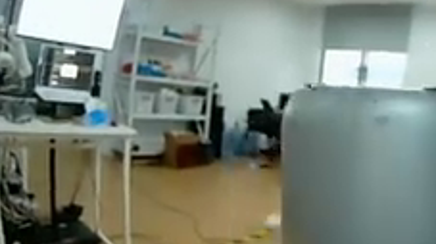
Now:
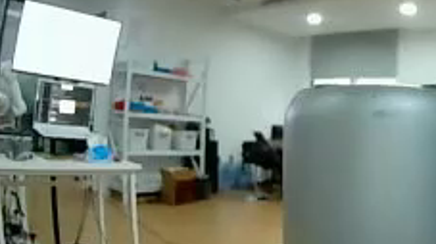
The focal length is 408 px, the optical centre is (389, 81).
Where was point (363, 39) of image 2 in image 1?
[377, 12]
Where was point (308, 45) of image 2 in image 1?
[321, 14]
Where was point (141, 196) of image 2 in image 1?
[141, 159]
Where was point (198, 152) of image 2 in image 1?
[204, 117]
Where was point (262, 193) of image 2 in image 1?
[264, 160]
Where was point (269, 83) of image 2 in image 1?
[280, 51]
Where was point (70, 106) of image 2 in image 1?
[71, 70]
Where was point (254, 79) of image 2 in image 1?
[264, 47]
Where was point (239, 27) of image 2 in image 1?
out of view
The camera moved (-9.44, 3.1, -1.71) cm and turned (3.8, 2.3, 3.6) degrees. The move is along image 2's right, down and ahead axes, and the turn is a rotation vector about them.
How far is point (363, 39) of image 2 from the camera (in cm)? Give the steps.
In image 1: (377, 12)
Lens distortion: small
Corrected for the turn = (377, 12) rotated by (-3.8, -2.3, -3.6) degrees = (357, 41)
Shift in x = 357 - 363 = -6 px, too small to triangulate
Estimated depth: about 577.9 cm
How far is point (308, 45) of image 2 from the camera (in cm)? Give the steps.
In image 1: (321, 14)
Lens distortion: small
Corrected for the turn = (321, 14) rotated by (-3.8, -2.3, -3.6) degrees = (301, 46)
Shift in x = 301 - 308 = -7 px, too small to triangulate
Estimated depth: about 612.4 cm
